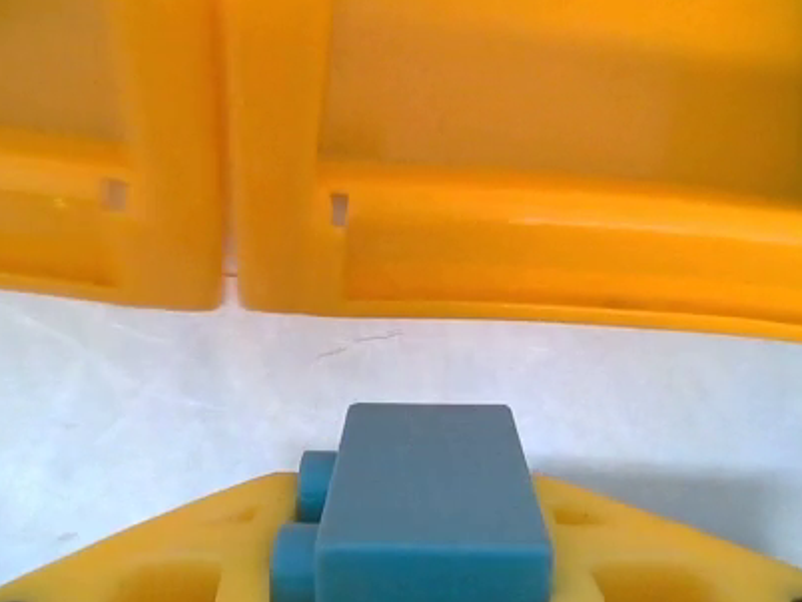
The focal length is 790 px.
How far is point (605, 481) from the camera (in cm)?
16.2
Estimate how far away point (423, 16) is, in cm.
15.1
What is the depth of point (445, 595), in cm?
6.3
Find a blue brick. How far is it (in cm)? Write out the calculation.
Location: (433, 545)
Endpoints: (316, 552), (551, 552)
Apparent size = 551 - 316 = 235 px
True size: about 1.9 cm
Depth = focal length * true size / apparent size = 790 * 1.9 / 235 = 6.4 cm
